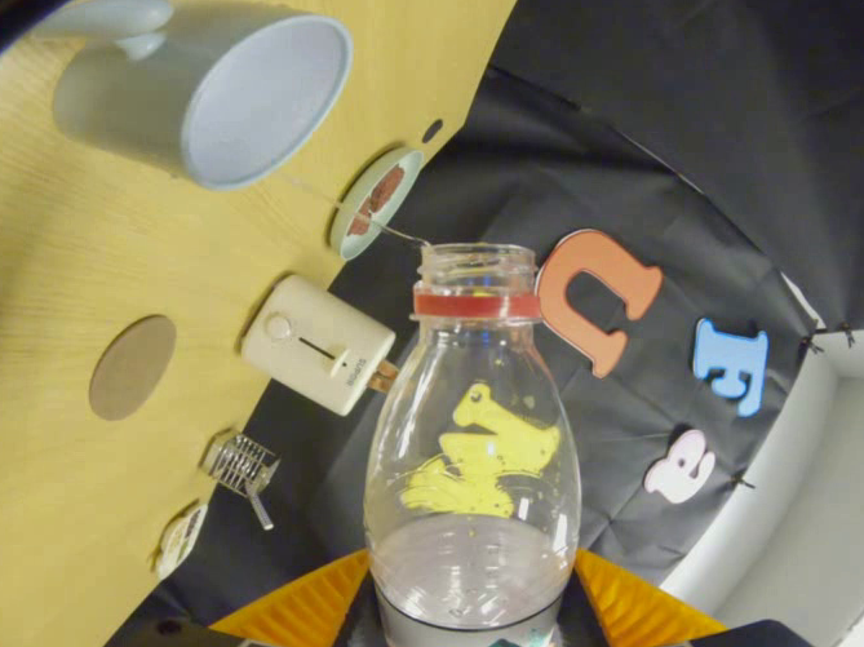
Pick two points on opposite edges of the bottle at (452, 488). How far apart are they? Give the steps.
True span ≈ 5.4 cm
Opposite edges: (366, 488), (580, 488)
Apparent span = 580 - 366 = 214 px
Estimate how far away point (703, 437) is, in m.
1.16
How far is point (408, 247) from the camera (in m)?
0.80
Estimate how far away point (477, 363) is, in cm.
9.6
